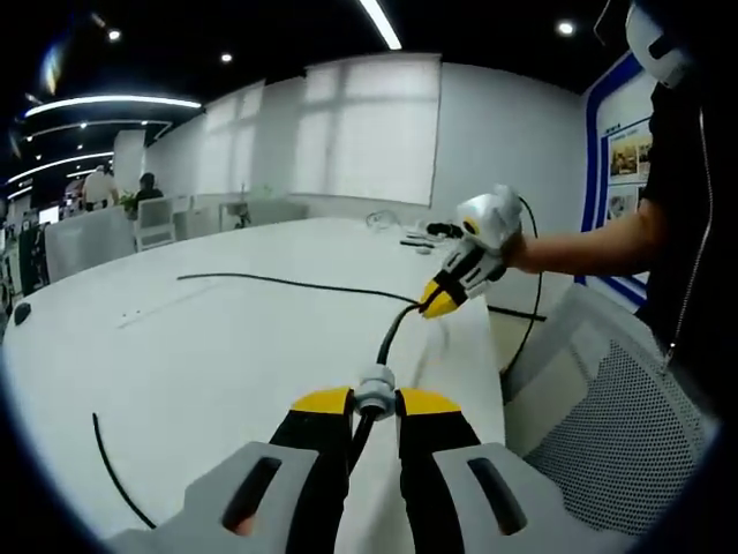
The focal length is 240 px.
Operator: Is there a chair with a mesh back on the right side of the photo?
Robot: Yes, there is a grey mesh-backed chair on the right.
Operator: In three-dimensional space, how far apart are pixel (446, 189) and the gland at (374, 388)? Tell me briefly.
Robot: It comes to 2.33 m.
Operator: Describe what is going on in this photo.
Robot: A gripper in the foreground holds a grey fitting with a black cable running through it, above a white table. A second hand-held gripper, worn or held by a person in dark clothing on the right, is pinching the cable. Behind them is an office-like room with pale window blinds and a dark ceiling.
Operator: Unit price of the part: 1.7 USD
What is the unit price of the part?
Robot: 1.7 USD
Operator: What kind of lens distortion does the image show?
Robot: Wide-angle, fisheye-style curving
